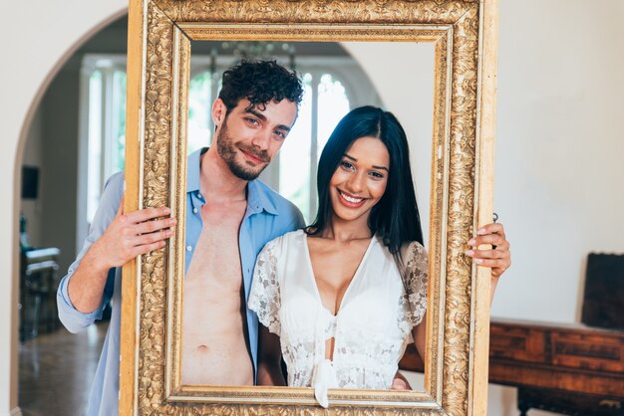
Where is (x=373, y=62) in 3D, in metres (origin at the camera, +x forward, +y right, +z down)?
(2.62, 0.25, -0.59)

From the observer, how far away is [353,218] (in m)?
1.79

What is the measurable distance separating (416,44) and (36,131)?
10.5 m

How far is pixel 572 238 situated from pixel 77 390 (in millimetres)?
4635

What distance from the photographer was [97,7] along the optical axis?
4293 millimetres

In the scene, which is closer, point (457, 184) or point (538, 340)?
point (457, 184)

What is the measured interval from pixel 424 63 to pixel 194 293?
91 cm

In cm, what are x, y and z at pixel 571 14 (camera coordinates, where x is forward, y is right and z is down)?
(392, 156, -116)

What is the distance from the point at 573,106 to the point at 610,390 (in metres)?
1.66

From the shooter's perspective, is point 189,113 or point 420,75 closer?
point 189,113

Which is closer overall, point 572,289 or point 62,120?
point 572,289

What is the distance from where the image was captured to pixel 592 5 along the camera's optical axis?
3.95 m

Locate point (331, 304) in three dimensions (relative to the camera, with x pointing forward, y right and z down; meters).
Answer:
(1.75, 0.05, 0.26)

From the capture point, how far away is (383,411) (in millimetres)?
1726

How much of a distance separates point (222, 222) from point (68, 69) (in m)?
10.2

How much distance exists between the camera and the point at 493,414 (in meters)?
4.25

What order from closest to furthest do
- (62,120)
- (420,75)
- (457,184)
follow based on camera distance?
(457,184)
(420,75)
(62,120)

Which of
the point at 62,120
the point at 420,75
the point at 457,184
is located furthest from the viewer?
the point at 62,120

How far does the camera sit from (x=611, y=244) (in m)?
4.01

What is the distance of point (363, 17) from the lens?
1.71 meters

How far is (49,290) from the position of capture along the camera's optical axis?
918 centimetres

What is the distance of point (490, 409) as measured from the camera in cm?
427

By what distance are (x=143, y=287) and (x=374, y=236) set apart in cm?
64
